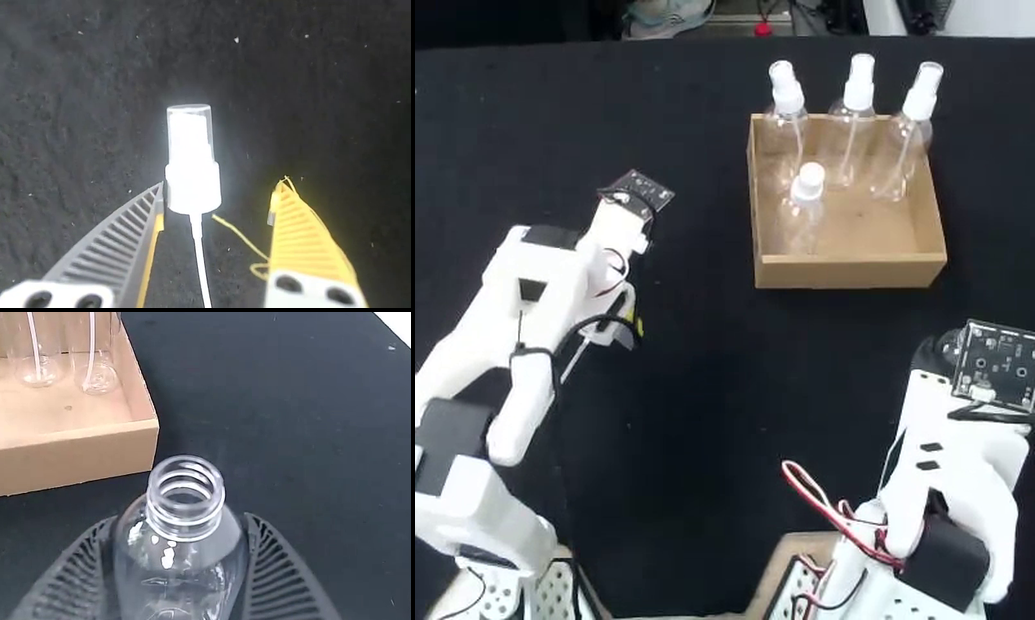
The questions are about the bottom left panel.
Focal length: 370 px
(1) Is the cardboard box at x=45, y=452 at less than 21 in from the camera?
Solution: yes
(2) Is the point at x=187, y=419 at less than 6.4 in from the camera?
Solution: no
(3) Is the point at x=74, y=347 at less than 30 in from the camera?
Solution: yes
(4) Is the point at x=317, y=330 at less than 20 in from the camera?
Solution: yes
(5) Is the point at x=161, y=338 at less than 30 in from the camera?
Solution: yes
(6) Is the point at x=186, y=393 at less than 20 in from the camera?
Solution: yes
